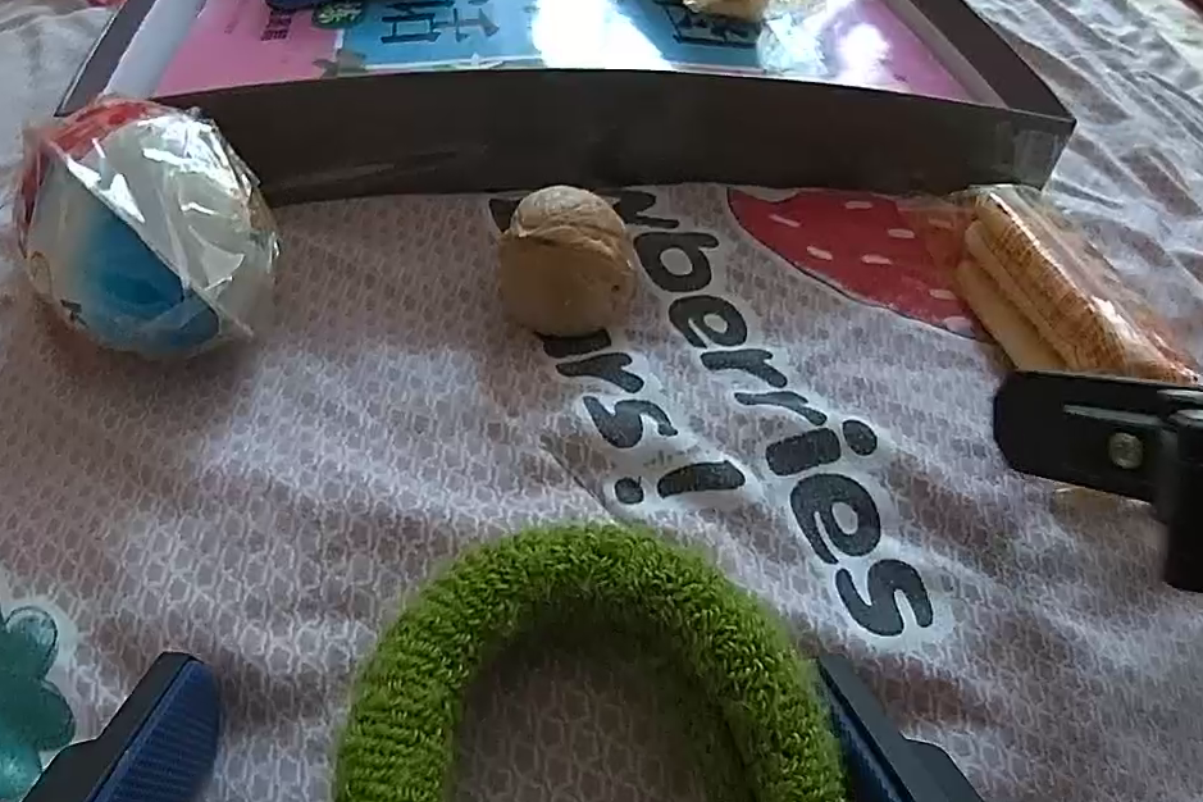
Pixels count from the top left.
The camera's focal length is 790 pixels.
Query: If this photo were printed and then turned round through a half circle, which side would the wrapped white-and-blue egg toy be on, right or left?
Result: right
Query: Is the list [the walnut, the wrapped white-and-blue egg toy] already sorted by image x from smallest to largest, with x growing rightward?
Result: no
